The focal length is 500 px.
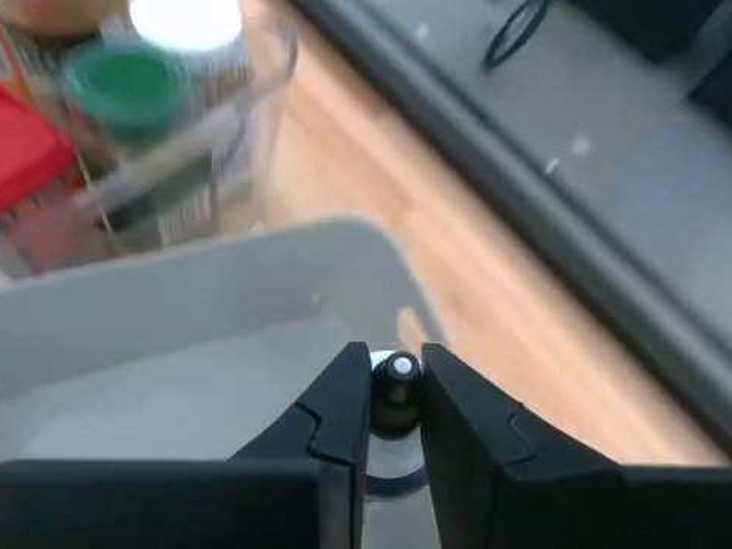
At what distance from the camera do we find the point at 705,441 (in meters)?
0.277

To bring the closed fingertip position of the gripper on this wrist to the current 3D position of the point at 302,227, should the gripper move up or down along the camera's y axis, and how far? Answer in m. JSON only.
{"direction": "up", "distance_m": 0.038}

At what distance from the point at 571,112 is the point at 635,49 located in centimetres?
55.6

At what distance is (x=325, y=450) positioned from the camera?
0.200 feet

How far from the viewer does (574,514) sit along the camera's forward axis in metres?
0.043

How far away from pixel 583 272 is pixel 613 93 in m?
1.932

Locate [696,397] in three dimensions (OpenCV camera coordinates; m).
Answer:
(0.184, 0.068, 0.277)

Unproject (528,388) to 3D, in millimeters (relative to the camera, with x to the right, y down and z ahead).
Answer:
(89, 62, 273)

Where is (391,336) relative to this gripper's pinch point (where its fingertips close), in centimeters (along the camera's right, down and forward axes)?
(0.3, 0.9, 11.3)

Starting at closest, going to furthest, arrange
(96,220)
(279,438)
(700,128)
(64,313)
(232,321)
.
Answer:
(279,438) < (64,313) < (96,220) < (232,321) < (700,128)

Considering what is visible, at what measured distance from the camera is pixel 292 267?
0.218 meters

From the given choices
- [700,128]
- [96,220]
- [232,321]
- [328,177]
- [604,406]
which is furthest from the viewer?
[700,128]

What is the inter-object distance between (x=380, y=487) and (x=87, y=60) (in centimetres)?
18.2

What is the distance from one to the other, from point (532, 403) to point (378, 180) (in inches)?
6.47

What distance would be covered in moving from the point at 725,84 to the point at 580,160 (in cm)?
73.3

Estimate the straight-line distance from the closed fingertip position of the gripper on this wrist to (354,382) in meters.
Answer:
0.028

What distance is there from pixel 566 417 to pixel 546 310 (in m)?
0.064

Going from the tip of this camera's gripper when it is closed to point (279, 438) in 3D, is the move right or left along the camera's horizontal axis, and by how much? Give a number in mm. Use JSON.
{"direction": "left", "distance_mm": 19}

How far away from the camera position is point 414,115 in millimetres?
349

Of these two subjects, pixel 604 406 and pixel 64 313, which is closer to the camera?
pixel 64 313

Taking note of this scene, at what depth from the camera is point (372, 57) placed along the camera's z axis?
1.186 ft

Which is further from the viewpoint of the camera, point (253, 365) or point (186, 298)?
point (253, 365)

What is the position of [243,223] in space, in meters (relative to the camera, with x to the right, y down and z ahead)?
(-0.072, -0.030, 0.289)

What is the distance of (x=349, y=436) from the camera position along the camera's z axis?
0.066 m

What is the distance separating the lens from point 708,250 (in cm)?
160.3

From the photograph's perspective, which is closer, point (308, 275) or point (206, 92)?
point (206, 92)

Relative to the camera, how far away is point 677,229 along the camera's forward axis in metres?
1.622
